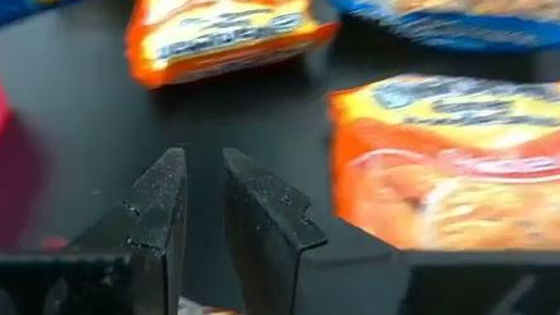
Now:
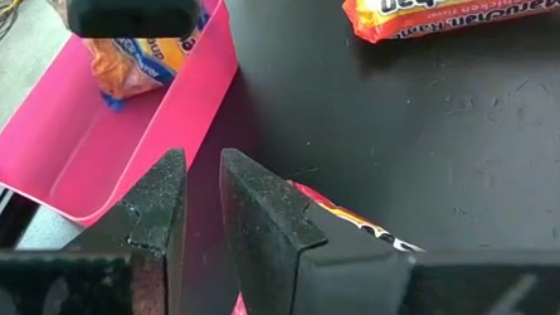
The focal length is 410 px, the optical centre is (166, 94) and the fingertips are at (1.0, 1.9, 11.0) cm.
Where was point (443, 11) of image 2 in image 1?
[208, 59]
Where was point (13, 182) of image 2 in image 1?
out of view
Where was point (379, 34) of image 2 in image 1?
[160, 79]
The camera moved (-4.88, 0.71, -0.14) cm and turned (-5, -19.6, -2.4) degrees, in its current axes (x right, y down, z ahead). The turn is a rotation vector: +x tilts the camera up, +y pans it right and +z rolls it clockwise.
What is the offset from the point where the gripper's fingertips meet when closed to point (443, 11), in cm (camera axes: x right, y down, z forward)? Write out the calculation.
Same point in image 1: (208, 59)
Lens distortion: small
Corrected for the turn = (208, 59) rotated by (5, 19.6, 2.4) degrees = (365, 22)
Parallax in x = 365 - 443 = -78 px
Pixels from centre = 365 - 166 = 199 px
Depth = (focal length * move right - pixels from centre * move ahead) / parallax = (410 * (-4.88) - 199 * (-0.14)) / (-78) = (-2000.8 - (-27.86)) / (-78) = -1972.94 / (-78) = 25.3 cm
Right of the camera ~ 17.4 cm
Down from the camera ~ -5.1 cm
From the fingertips = (right, down, depth) - fingertips = (17.4, -5.1, 25.3) - (1.0, 1.9, 11.0) = (16.4, -7.0, 14.3) cm
Would the fingertips close on that exact spot? no
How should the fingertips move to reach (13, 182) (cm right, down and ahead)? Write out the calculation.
Same point in image 1: out of view, so can't triangulate
Depth by eye ~ 29.4 cm
Right of the camera = (x - centre x) * depth / focal length = (13 - 166) * 29.4 / 410 = -11.0 cm
Down from the camera = (y - centre y) * depth / focal length = (182 - 94) * 29.4 / 410 = 6.3 cm
From the fingertips = (right, down, depth) - fingertips = (-11.0, 6.3, 29.4) - (1.0, 1.9, 11.0) = (-12.0, 4.4, 18.4) cm
Would the fingertips close on that exact spot? no
